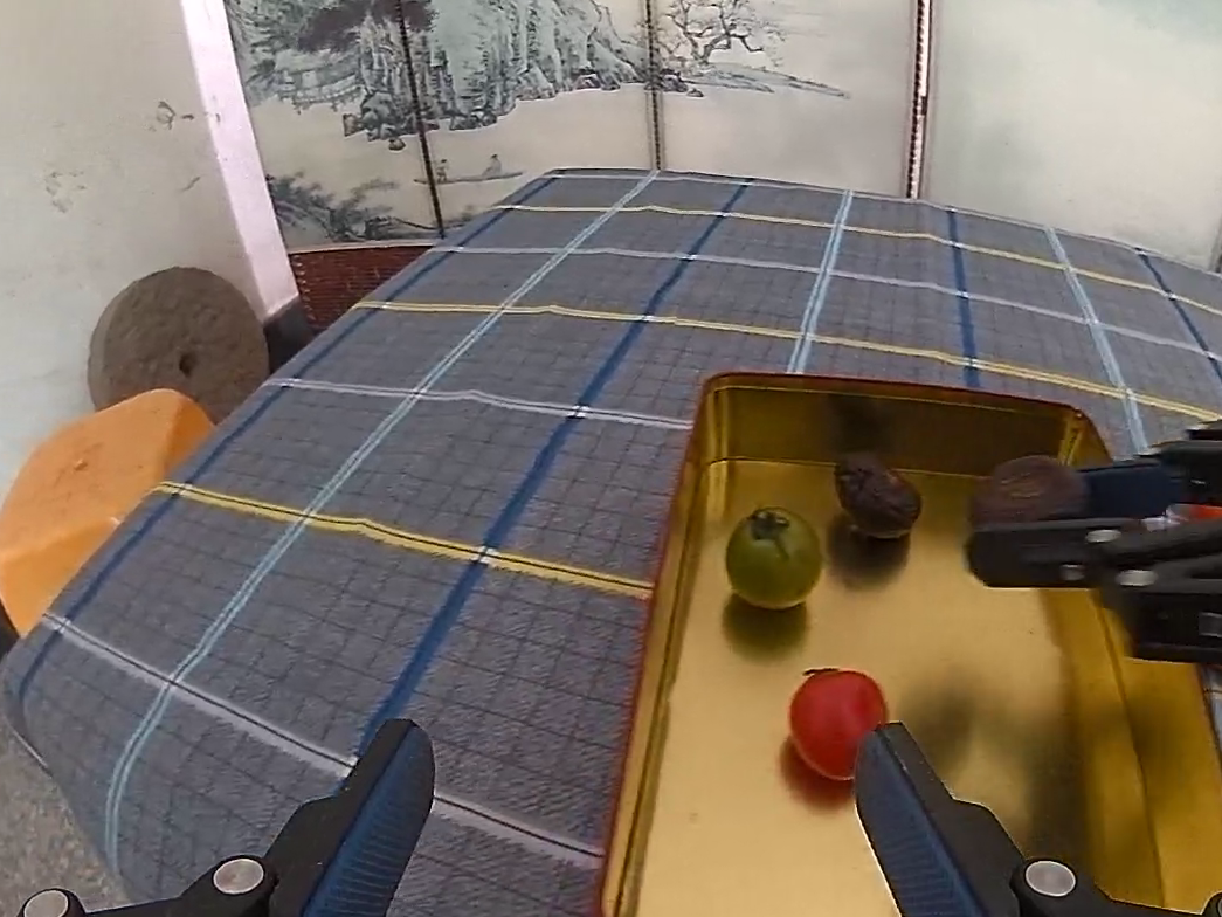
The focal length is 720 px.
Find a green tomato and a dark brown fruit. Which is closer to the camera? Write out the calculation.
Green tomato: at (777, 557), depth ≈ 24.3 cm
Dark brown fruit: at (881, 504), depth ≈ 26.8 cm
Compare the depths: 24.3 < 26.8
Answer: green tomato
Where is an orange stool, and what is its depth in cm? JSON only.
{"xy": [75, 489], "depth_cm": 64.1}
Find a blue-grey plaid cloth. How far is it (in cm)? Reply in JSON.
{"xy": [426, 521], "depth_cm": 31.7}
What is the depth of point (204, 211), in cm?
135.1
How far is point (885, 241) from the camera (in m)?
0.53
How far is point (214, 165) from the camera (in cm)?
133.1
